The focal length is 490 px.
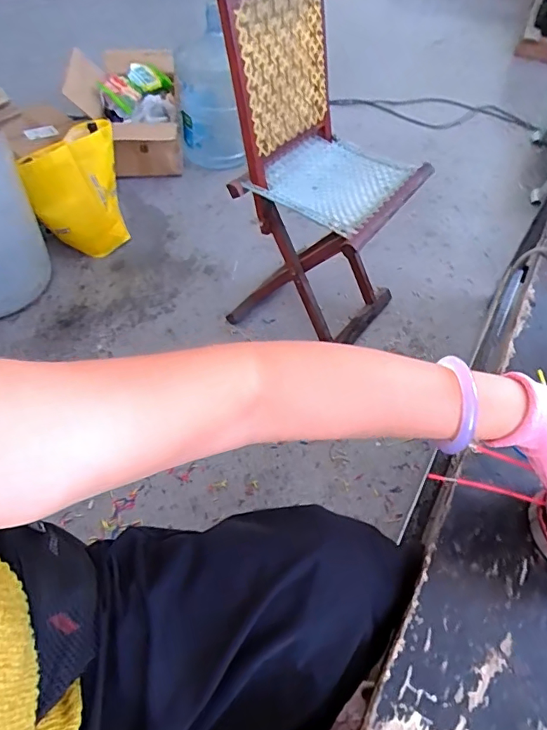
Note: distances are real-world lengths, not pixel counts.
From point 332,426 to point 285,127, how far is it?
0.931m

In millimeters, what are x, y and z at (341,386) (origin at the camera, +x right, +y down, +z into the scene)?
(47, 15, 334)

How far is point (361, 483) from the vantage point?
3.520ft

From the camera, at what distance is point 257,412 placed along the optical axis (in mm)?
317

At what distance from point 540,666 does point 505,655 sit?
2.7cm

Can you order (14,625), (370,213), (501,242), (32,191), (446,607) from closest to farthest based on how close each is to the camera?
1. (14,625)
2. (446,607)
3. (370,213)
4. (32,191)
5. (501,242)

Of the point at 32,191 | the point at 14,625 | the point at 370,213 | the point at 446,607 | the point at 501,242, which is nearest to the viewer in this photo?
the point at 14,625

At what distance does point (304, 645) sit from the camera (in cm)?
39.1

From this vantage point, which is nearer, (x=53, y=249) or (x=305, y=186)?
(x=305, y=186)

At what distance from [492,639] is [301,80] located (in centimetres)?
107.6

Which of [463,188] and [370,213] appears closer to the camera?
[370,213]

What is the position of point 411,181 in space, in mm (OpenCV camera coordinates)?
(302, -402, 1067)

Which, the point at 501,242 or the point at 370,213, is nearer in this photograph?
the point at 370,213

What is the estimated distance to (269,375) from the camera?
1.063 ft

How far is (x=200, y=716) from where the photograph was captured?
0.396m

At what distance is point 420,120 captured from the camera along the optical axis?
1.902 m

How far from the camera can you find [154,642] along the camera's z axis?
15.80 inches

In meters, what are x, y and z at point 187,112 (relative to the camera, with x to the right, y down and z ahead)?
(-0.313, -0.919, 1.779)

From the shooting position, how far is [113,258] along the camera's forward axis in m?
1.608

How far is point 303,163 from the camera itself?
109.9 cm

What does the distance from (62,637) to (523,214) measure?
1807mm

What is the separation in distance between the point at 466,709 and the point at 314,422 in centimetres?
24.7

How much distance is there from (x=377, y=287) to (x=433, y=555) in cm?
111.5
